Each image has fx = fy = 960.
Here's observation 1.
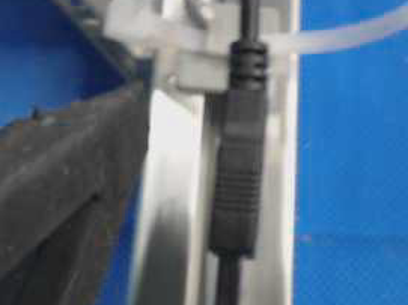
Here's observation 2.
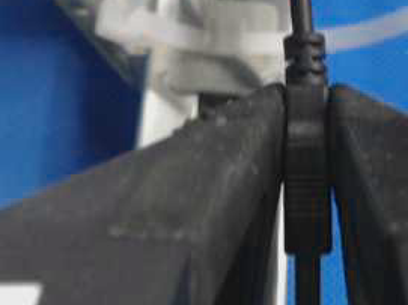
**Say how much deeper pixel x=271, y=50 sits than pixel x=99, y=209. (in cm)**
About 9.7 cm.

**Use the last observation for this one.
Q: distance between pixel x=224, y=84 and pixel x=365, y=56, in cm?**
I get 5.1 cm.

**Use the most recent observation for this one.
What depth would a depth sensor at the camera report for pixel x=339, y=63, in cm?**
Close to 21.7 cm.

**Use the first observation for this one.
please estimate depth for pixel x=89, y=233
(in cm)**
I'd say 13.5 cm.

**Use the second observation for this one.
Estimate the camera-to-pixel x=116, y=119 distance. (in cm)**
Maybe 21.0 cm.

